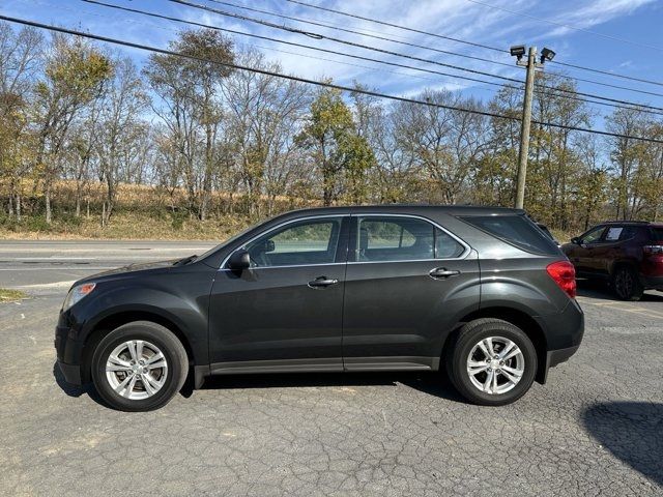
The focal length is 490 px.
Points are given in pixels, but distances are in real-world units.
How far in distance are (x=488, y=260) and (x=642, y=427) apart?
173cm

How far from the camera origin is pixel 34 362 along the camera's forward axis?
5195mm

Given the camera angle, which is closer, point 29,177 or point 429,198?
point 29,177

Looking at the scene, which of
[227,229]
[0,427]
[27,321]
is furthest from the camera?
[227,229]

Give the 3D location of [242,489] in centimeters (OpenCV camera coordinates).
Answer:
(-53, 144, 295)

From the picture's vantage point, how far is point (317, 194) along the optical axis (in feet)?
104

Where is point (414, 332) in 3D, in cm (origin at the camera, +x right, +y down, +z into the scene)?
(71, 72, 418)

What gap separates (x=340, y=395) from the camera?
4430 millimetres

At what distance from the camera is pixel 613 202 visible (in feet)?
121

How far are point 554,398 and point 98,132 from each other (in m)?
28.6

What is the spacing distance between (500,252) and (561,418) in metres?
1.44

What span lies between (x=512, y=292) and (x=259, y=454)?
7.95ft

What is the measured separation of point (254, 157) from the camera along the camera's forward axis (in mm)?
30359

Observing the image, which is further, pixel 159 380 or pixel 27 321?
pixel 27 321

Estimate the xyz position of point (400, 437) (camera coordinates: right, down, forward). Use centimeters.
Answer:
(51, 140, 363)

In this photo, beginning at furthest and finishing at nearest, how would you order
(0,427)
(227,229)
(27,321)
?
(227,229), (27,321), (0,427)

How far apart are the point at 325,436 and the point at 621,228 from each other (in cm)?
935

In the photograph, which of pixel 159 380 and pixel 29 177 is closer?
pixel 159 380

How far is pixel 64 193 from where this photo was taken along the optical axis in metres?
30.0

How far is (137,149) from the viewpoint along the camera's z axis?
29891 mm

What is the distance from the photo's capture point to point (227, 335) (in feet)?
13.4

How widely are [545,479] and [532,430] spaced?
721 mm

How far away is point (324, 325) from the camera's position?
13.5 ft
